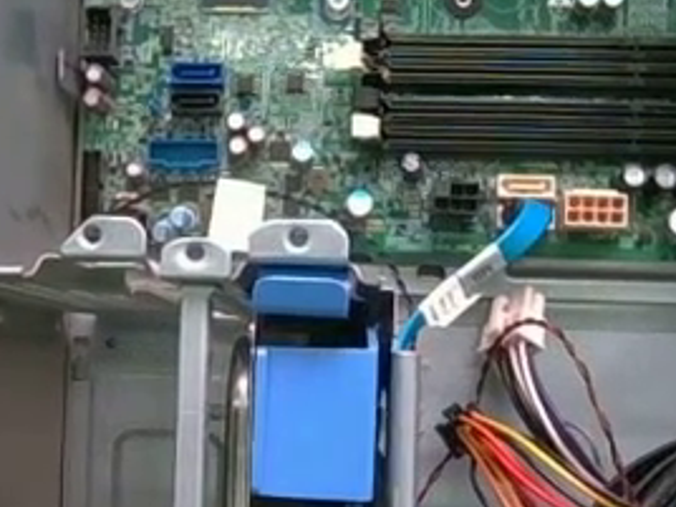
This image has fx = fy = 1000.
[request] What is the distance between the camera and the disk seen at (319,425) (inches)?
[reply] 6.9
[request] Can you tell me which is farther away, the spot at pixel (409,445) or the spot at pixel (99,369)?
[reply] spot at pixel (99,369)
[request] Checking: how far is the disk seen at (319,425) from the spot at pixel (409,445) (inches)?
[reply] 0.8
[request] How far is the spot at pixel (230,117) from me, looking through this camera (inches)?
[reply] 12.4
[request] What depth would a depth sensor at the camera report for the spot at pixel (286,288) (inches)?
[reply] 6.8
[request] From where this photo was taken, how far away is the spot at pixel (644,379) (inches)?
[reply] 13.0
